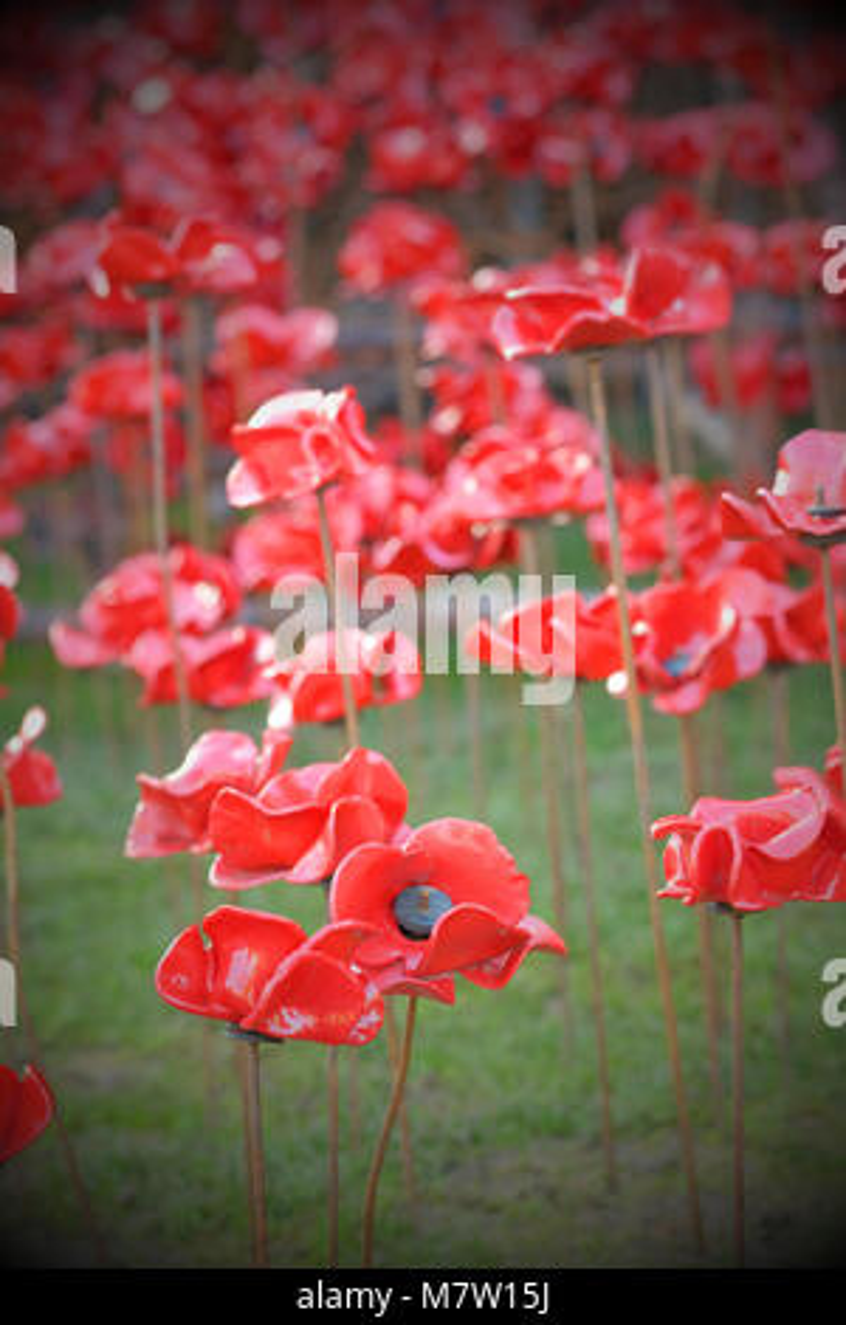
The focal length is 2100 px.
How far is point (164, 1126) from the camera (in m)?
1.48
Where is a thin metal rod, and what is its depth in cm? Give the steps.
Position in the image: (647, 796)
Endpoints: (596, 356), (697, 1244)
Size in the image = sqrt((697 - 596)^2 + (1244 - 356)^2) = 894 px
Physical size ≈ 50.1 cm
Distance = focal length * physical size / size in the image = 2100 * 50.1 / 894 = 117.7 cm
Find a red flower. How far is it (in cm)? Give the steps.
Position in the image: (441, 909)
Endpoints: (331, 889), (556, 934)
Size in the image = sqrt((556 - 331)^2 + (934 - 889)^2) = 229 px
Physical size ≈ 10.9 cm
Distance = focal length * physical size / size in the image = 2100 * 10.9 / 229 = 100.0 cm
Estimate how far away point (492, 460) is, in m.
1.40
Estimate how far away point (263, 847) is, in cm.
103.5
